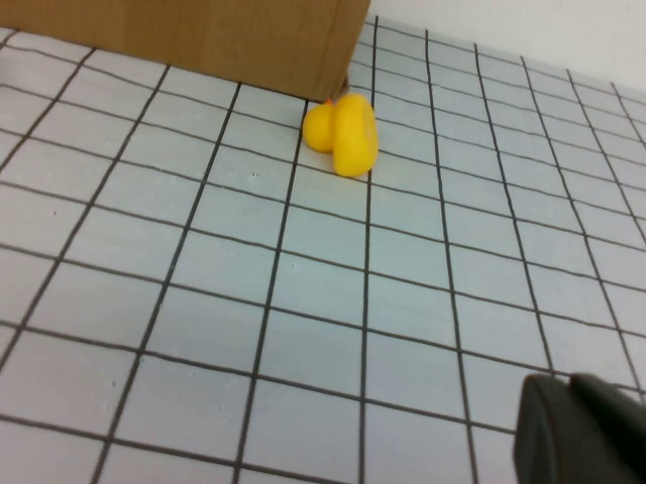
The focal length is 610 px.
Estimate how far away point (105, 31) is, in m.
0.400
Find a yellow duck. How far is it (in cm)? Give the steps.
Location: (341, 128)
Opposite edges: (330, 101), (355, 175)
Size in the image = √((355 − 330)² + (175 − 101)²) = 78 px
Real size ≈ 5.1 cm
Depth = focal length × real size ÷ size in the image = 610 × 5.1 ÷ 78 = 39.9 cm
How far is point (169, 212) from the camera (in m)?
0.319
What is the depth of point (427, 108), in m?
0.474
